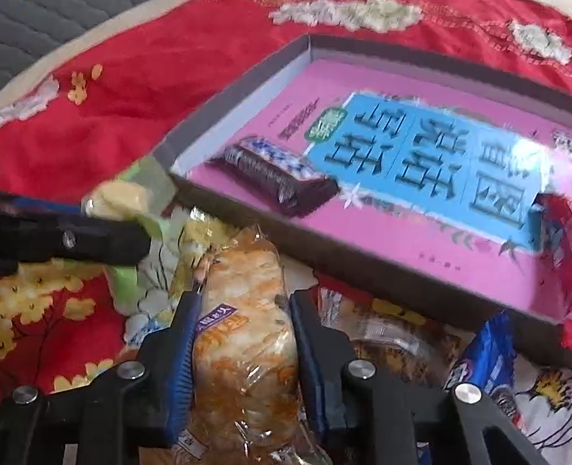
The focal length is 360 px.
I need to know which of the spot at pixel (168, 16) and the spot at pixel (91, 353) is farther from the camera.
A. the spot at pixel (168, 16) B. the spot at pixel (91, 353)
A
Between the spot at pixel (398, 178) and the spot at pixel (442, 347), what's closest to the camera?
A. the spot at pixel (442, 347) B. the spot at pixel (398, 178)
A
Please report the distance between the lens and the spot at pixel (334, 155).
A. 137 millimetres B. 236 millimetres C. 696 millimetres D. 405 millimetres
B
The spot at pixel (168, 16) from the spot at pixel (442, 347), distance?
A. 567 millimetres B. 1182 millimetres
A
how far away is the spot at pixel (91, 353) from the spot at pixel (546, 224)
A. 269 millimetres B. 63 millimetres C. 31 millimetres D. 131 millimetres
A
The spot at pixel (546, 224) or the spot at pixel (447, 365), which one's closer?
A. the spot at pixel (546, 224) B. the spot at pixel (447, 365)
B
